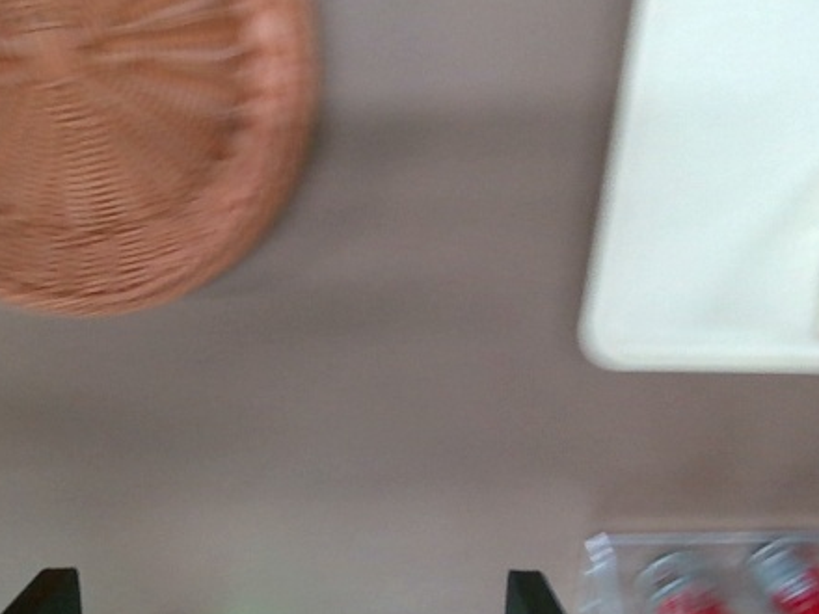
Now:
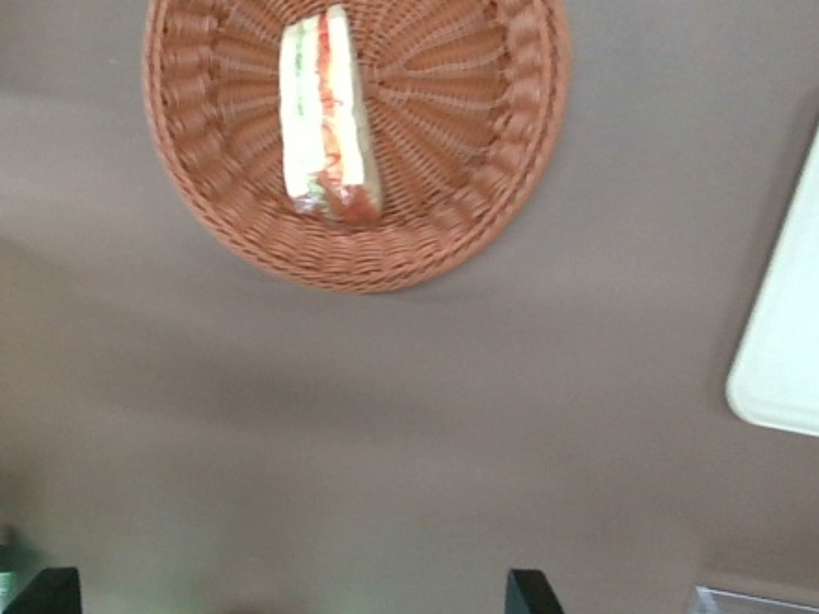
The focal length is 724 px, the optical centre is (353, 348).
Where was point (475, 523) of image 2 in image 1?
[345, 515]
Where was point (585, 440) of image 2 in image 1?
[442, 412]
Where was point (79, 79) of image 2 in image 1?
out of view
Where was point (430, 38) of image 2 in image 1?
out of view
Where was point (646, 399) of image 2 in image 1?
[500, 358]
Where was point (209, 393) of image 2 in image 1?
[16, 434]
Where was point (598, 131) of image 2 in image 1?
[376, 60]
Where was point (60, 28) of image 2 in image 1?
out of view
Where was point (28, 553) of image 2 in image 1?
out of view
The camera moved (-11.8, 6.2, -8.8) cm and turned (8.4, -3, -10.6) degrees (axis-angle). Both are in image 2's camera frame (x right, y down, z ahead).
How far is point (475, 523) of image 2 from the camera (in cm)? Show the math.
In image 1: (345, 515)
Lens distortion: small
Without the rotation = (345, 515) rotated by (-8.4, 3, 10.6) degrees = (341, 630)
Shift in x = 341 − 475 = -134 px
Pixels from centre = 341 − 353 = -12 px
Depth = (focal length × move right − pixels from centre × move ahead) ÷ shift = (724 × (-11.8) − (-12) × (-8.8)) ÷ (-134) = (-8543.2 − 105.6) ÷ (-134) = -8648.8 ÷ (-134) = 64.5 cm
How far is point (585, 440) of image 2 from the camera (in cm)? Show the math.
In image 1: (442, 412)
Lens distortion: small
Without the rotation = (442, 412) rotated by (-8.4, 3, 10.6) degrees = (460, 541)
Shift in x = 460 − 585 = -125 px
Pixels from centre = 460 − 353 = 107 px
Depth = (focal length × move right − pixels from centre × move ahead) ÷ shift = (724 × (-11.8) − 107 × (-8.8)) ÷ (-125) = (-8543.2 − (-941.6)) ÷ (-125) = -7601.6 ÷ (-125) = 60.8 cm
